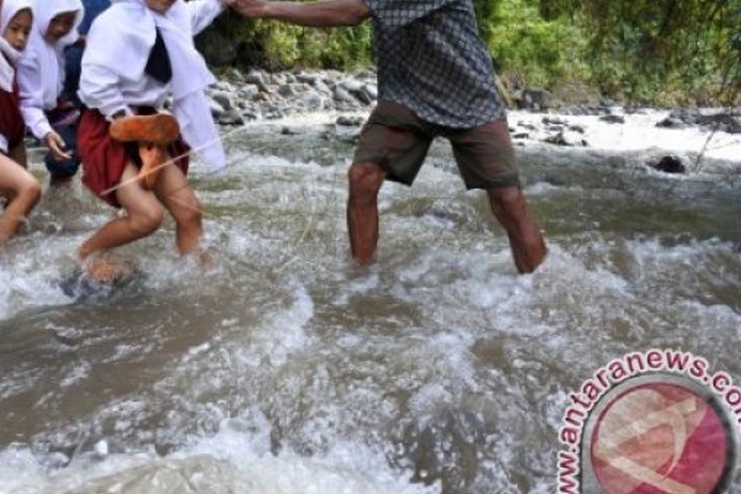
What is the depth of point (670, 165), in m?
9.336
